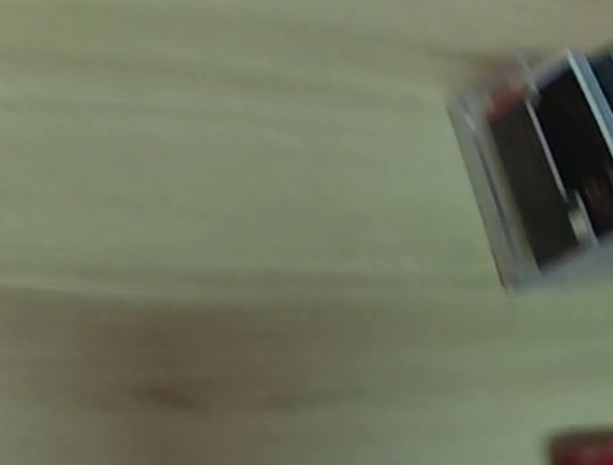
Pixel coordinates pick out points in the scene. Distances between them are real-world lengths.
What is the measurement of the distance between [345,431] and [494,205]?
0.13m

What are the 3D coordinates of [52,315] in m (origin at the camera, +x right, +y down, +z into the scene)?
(-0.095, 0.031, 0.206)

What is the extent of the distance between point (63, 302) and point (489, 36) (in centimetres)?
27.6

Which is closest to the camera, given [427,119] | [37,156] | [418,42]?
[37,156]

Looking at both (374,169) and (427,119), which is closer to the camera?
(374,169)

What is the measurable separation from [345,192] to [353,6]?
12.3 centimetres

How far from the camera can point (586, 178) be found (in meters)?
0.24

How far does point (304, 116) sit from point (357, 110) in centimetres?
2.7

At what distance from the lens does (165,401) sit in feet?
0.66

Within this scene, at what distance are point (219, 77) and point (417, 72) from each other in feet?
0.34

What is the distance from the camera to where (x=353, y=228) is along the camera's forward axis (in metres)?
0.25

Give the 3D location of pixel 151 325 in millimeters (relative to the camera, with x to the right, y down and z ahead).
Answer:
(-57, 34, 214)

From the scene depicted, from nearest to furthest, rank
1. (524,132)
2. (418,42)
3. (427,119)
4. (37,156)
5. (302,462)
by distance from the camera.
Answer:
(302,462)
(37,156)
(524,132)
(427,119)
(418,42)

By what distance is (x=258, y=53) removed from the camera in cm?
28.6

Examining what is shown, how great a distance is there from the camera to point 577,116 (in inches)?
9.70

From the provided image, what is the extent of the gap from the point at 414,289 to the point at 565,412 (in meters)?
0.09

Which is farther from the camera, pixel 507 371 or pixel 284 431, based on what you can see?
pixel 507 371

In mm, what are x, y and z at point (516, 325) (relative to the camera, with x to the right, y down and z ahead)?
(90, 41, 249)

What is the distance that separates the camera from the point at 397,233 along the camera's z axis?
256mm

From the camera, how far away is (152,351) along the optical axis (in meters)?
0.21

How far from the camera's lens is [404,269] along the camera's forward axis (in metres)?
0.25

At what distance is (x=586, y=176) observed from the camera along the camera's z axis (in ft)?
0.79

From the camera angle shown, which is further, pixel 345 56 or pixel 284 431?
pixel 345 56
